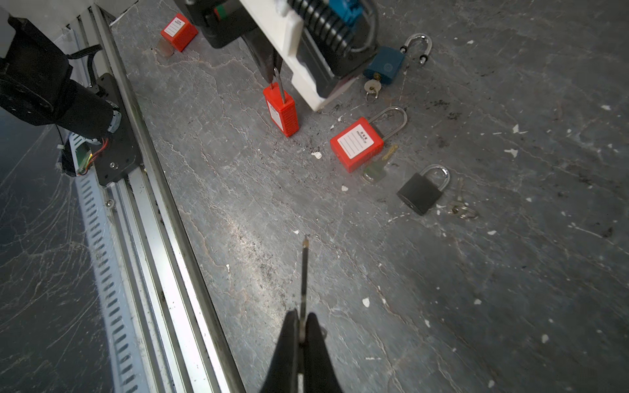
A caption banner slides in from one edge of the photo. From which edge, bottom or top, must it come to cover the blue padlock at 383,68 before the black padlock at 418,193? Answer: top
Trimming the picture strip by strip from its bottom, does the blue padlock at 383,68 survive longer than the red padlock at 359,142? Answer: yes
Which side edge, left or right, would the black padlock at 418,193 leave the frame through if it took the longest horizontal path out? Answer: left
